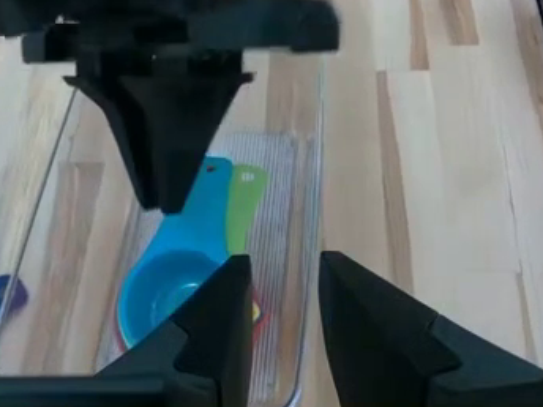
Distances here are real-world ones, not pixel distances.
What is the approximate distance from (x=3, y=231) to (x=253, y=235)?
19.9 centimetres

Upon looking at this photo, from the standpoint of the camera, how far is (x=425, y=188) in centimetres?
39.1

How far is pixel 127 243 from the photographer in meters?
0.384

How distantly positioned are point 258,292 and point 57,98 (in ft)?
0.836

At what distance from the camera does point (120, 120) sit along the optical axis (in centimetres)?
24.9

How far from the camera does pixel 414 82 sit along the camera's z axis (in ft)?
1.413

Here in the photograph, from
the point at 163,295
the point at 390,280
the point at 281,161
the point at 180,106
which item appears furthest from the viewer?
the point at 281,161

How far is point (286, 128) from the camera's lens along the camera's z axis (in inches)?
16.46

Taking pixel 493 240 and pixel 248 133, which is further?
pixel 248 133

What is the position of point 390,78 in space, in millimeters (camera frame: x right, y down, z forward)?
(99, -106, 434)

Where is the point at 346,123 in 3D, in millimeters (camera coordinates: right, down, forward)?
(60, -65, 417)

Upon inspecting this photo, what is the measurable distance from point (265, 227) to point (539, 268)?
190 millimetres

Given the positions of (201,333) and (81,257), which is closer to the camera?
(201,333)

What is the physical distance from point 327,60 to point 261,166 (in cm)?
11.8

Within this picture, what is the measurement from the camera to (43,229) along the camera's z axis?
1.285ft

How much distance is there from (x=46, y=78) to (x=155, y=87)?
297 mm

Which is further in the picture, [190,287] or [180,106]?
[190,287]

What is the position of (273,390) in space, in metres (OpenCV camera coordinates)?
(0.001, 0.121, 0.335)

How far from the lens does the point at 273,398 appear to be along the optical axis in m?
0.333

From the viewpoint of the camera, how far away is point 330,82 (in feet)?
1.427

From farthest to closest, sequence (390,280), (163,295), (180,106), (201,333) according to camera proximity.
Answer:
(390,280)
(163,295)
(180,106)
(201,333)

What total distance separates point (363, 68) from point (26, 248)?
0.313 meters

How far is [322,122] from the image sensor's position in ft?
1.376
